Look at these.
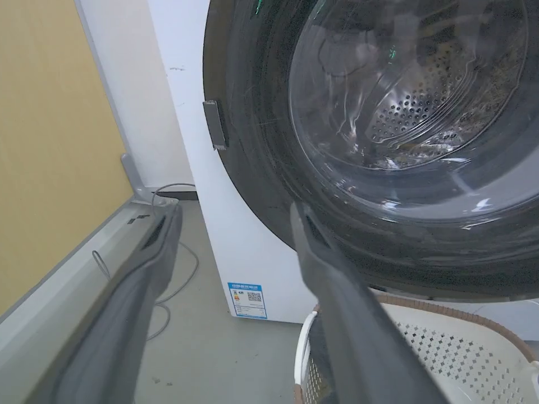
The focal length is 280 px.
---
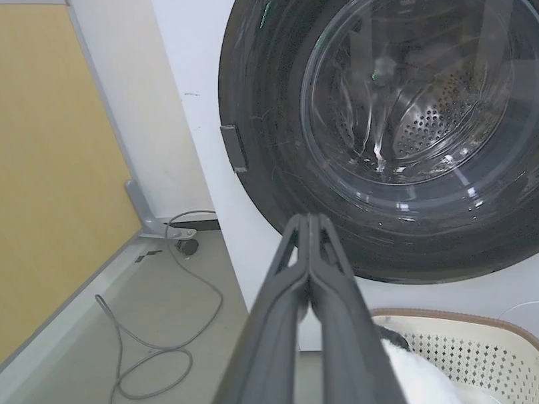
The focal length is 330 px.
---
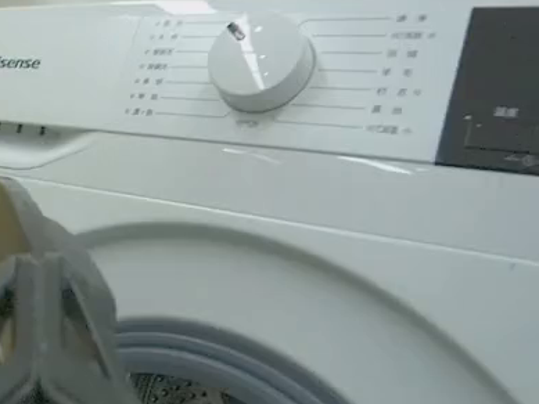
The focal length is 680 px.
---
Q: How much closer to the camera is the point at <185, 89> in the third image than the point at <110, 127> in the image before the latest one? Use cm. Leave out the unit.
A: 62.9
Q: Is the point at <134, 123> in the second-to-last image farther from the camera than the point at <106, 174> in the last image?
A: yes
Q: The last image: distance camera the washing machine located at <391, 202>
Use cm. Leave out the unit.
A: 38.3
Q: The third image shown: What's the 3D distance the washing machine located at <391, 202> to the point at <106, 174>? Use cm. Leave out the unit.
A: 17.4
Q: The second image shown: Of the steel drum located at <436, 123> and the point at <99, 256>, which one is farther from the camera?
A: point at <99, 256>
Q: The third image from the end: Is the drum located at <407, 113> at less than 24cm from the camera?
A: no
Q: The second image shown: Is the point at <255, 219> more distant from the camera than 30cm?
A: yes
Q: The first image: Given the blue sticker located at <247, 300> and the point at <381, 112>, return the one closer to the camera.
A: point at <381, 112>
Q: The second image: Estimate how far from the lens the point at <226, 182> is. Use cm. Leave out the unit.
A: 49.0
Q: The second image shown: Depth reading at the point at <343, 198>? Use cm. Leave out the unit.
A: 47.9
